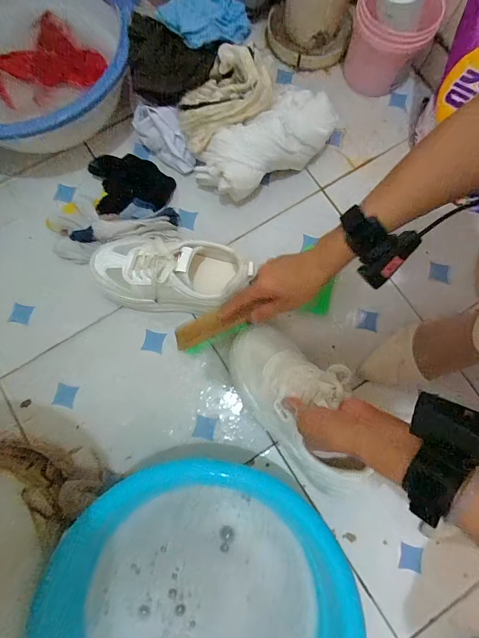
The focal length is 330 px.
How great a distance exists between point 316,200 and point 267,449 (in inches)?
16.12

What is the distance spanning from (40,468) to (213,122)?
55.2 cm

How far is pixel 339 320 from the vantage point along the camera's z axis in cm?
53.2

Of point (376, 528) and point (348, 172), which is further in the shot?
point (348, 172)

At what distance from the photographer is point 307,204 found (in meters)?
0.568

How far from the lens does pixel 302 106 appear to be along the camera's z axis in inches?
20.09

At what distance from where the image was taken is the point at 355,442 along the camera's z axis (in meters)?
0.310

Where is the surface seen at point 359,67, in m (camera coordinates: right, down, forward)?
(0.213, -0.447, 0.594)

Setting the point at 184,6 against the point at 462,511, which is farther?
the point at 184,6

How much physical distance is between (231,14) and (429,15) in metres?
0.287

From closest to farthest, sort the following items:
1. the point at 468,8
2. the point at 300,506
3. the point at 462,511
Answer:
the point at 462,511 → the point at 300,506 → the point at 468,8

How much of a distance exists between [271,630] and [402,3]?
0.817 meters

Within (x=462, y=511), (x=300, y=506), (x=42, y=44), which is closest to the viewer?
(x=462, y=511)

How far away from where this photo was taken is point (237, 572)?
0.404 meters

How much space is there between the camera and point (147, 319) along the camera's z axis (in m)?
0.517

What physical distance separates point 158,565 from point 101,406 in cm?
22.1

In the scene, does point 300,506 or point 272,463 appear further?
point 272,463

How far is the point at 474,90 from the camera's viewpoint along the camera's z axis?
45.8 centimetres

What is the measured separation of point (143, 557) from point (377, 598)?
0.320 metres

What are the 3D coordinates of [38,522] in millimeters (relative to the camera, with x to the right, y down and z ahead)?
(-242, 245, 404)

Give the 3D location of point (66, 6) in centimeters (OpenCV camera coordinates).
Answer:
(-29.6, -53.3, 57.2)

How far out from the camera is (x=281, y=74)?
616mm

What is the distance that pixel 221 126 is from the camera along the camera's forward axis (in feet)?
1.636
